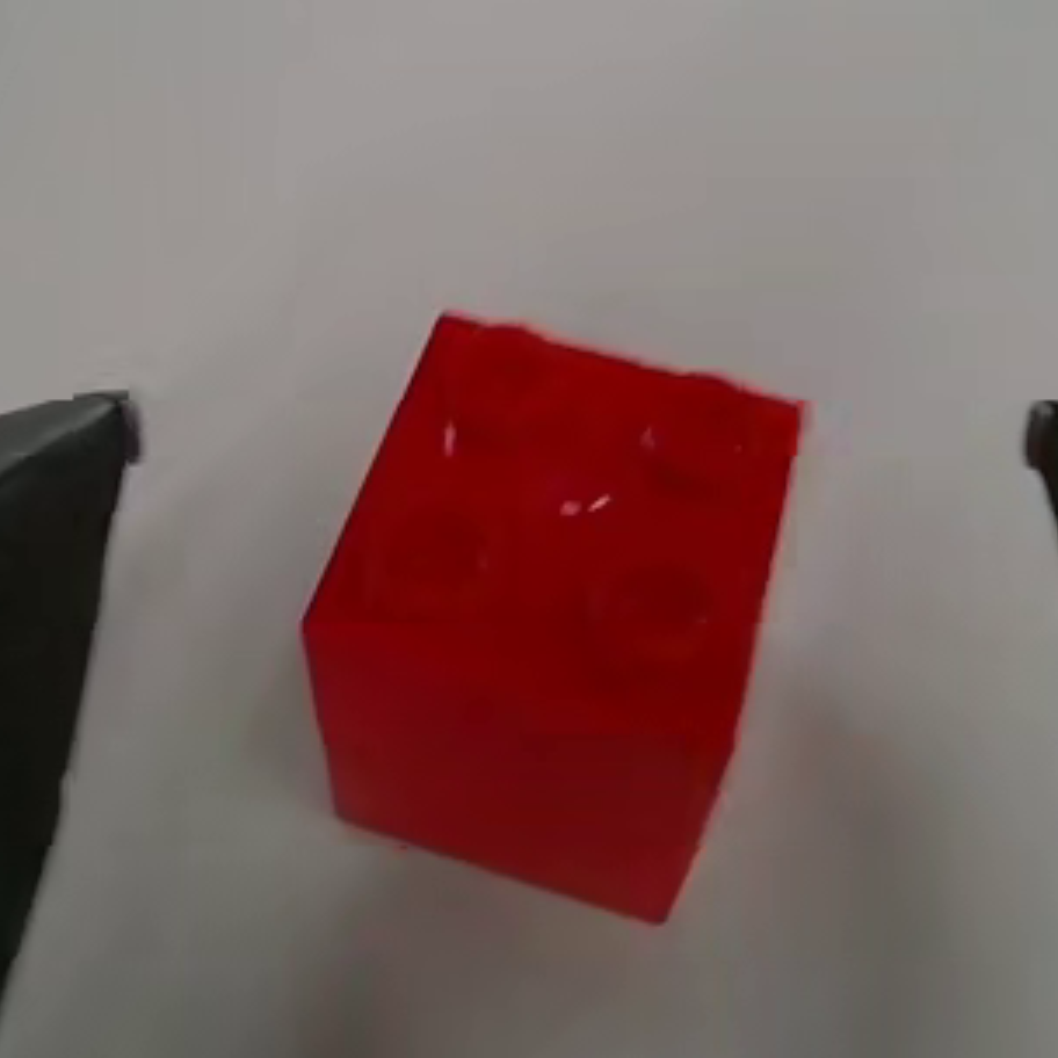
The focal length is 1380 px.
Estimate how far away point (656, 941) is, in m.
0.120
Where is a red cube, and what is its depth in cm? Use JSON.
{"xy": [530, 631], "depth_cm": 10.0}
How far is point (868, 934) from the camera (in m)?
0.118
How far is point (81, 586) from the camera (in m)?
0.091
